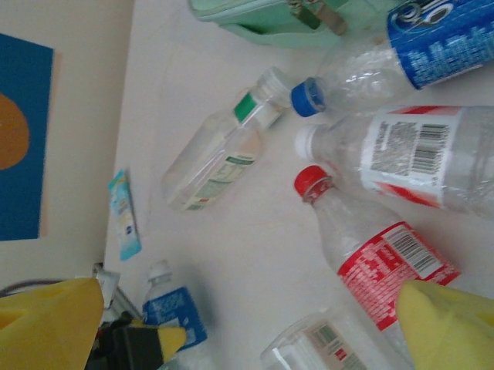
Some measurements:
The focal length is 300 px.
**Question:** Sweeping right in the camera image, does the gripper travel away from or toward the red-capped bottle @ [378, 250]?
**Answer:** toward

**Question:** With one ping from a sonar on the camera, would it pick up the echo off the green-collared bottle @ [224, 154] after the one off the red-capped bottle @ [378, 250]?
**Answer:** yes

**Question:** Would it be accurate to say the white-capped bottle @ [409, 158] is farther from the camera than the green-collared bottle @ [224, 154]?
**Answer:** no

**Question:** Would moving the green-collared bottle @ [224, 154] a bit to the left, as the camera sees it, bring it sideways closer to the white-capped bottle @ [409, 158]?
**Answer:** no

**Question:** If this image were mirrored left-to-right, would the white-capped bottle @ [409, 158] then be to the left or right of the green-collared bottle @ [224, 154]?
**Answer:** left

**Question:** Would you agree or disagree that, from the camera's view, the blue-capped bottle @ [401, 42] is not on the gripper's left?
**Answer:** agree

